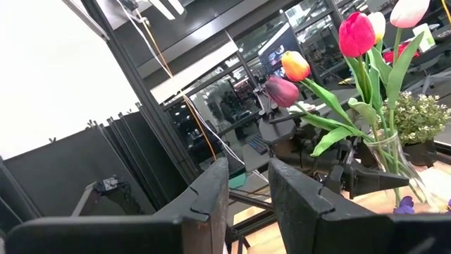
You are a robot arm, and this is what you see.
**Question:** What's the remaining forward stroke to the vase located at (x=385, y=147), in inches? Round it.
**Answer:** 8 in

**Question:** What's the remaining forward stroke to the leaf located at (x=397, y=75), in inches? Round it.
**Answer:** 9 in

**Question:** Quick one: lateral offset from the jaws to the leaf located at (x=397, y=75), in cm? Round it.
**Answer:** Right 22 cm

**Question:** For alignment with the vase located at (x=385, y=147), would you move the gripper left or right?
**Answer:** Right

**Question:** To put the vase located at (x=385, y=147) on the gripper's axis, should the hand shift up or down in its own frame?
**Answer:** Down

